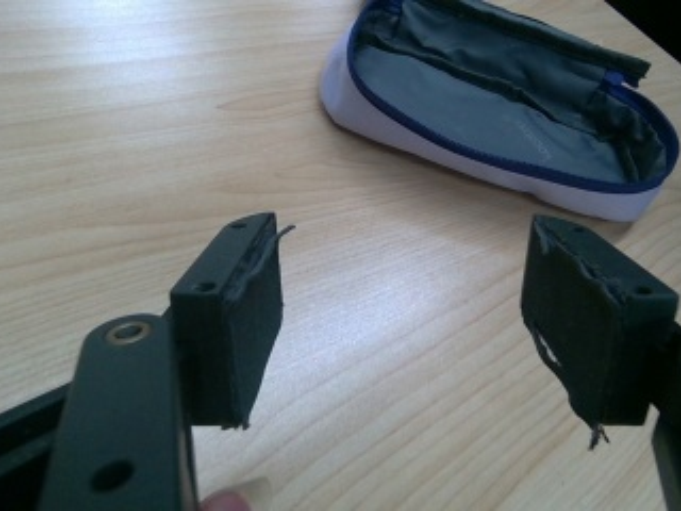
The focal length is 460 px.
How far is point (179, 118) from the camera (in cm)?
23.9
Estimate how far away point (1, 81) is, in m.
0.220
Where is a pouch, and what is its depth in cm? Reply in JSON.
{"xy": [460, 81], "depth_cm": 32.0}
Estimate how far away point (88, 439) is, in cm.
5.3
